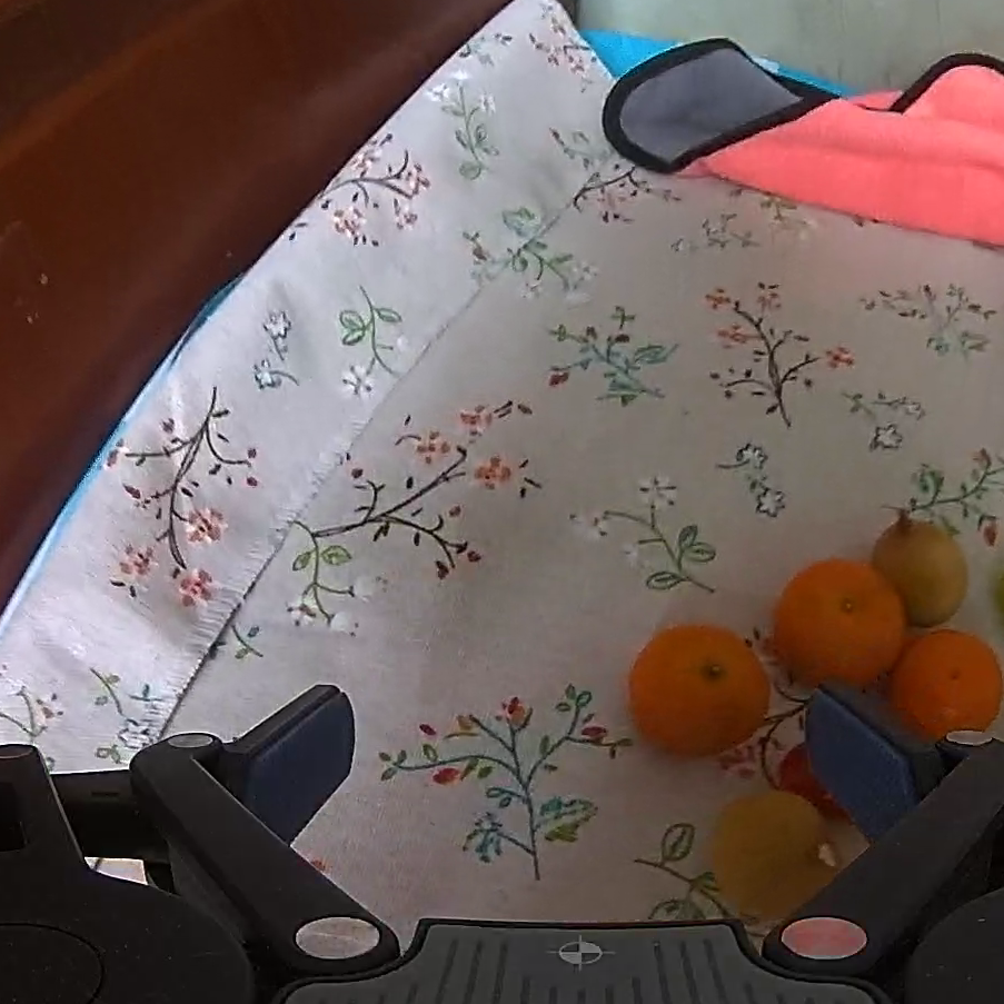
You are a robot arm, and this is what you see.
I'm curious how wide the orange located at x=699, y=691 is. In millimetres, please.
I'd put it at 33 mm.
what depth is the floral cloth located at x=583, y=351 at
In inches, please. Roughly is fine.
Depth: 10 in.
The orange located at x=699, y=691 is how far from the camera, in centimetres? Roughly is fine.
Roughly 18 cm.
